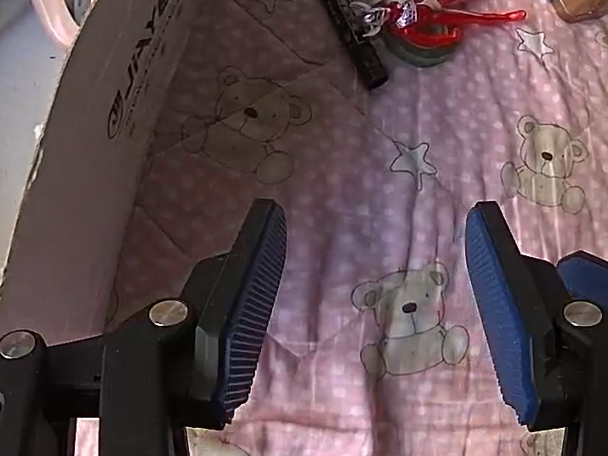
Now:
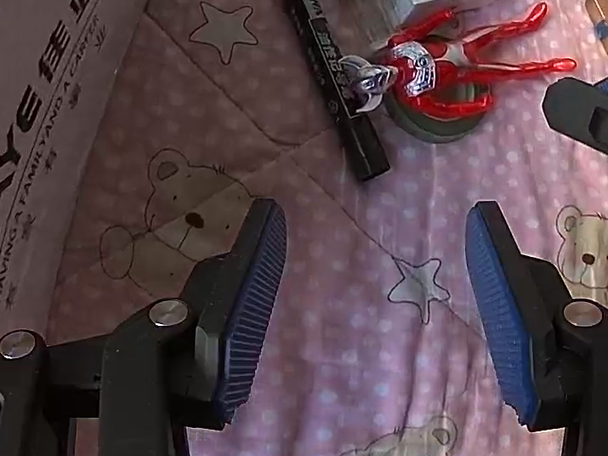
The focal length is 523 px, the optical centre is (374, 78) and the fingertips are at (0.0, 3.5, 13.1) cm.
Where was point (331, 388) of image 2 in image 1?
[350, 232]
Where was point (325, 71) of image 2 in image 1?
[340, 15]
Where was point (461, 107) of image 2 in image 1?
[437, 38]
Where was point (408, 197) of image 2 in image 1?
[402, 100]
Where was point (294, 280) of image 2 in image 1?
[322, 153]
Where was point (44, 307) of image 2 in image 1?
[137, 173]
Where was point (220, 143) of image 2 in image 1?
[268, 62]
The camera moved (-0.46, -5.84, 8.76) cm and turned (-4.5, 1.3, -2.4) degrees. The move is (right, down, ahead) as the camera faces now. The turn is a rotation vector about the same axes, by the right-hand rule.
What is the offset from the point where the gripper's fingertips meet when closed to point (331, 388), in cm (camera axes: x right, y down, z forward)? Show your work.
Same point in image 1: (350, 232)
Lens distortion: too large to triangulate
Depth ≈ 16.7 cm
Right of the camera ≈ -1.6 cm
Down from the camera ≈ 11.4 cm
Offset = (right, down, depth) - fingertips = (-1.6, 11.4, 16.7) - (0.0, 3.5, 13.1) = (-1.6, 7.9, 3.6) cm
Is that point where the fingertips would close? no
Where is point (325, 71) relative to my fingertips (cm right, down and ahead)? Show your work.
Same point in image 1: (340, 15)
Lens distortion: small
With the camera's turn undone = (340, 15) rotated by (4.5, -1.3, 2.4) degrees = (331, -29)
Shift in y = -29 - 71 = -100 px
Pixels from centre = -29 - 78 = -107 px
Depth = (focal length × move down - pixels from centre × move ahead) / shift = (523 × (-5.84) - (-107) × 8.76) / (-100) = (-3054.32 - (-937.32)) / (-100) = -2117 / (-100) = 21.2 cm
Right of the camera = (x - centre x) × depth / focal length = (325 - 374) × 21.2 / 523 = -2.0 cm
Down from the camera = (y - centre y) × depth / focal length = (71 - 78) × 21.2 / 523 = -0.3 cm
Offset = (right, down, depth) - fingertips = (-2.0, -0.3, 21.2) - (0.0, 3.5, 13.1) = (-2.0, -3.8, 8.1) cm
Is that point where the fingertips would close? no
